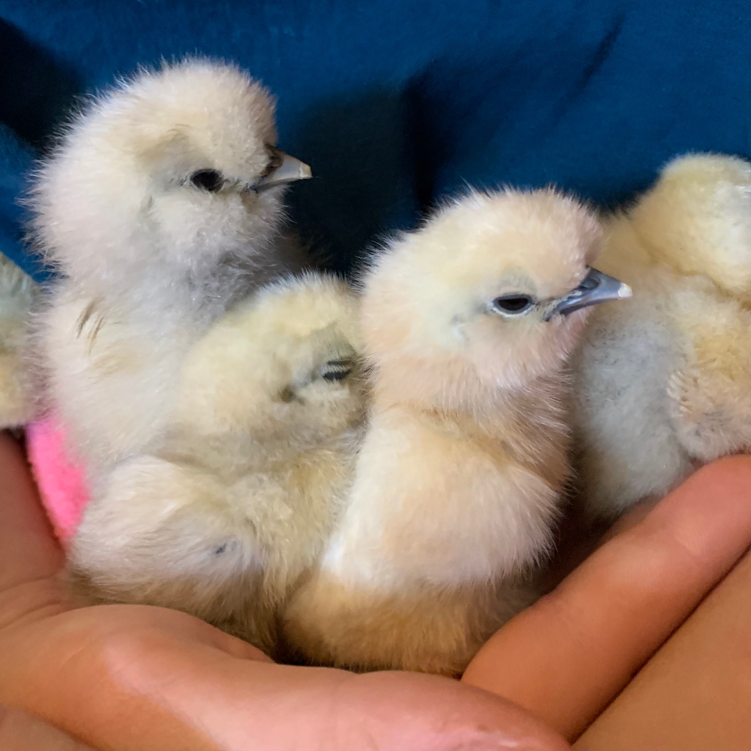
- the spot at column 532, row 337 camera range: 0.14 meters.
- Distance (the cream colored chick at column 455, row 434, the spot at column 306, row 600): 0.04 meters.
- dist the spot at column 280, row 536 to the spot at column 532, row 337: 0.05 meters.
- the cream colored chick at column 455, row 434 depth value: 0.14 meters.
